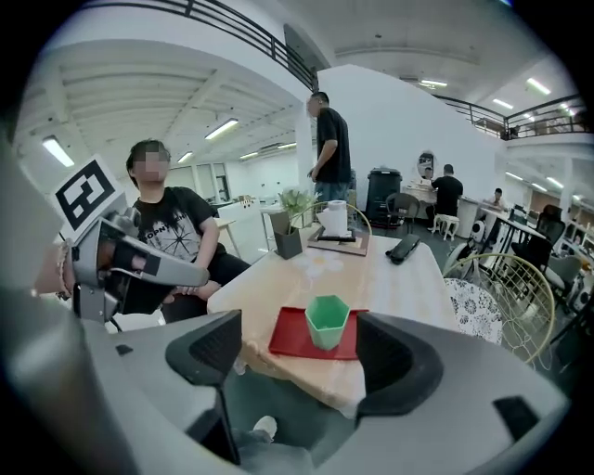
### What's the additional depth of the point at column 218, row 186 compared with the point at column 251, row 114? Report lengths in m.
2.24 metres.

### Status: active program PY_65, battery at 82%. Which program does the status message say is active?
PY_65

### Tell me the distance between the flat red tray near column 290, row 339 and the point at column 232, row 196. Report lengths in m.
5.90 metres.

### For this image, determine the depth of the point at column 259, row 339. Report lengths in m.
0.24 metres.

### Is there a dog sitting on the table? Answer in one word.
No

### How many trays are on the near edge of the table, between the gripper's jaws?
One tray

### Am I right that the point at column 239, row 183 is closer to the camera than the flat red tray near column 290, row 339, or not? Yes or no?
No.

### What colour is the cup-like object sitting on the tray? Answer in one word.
Green

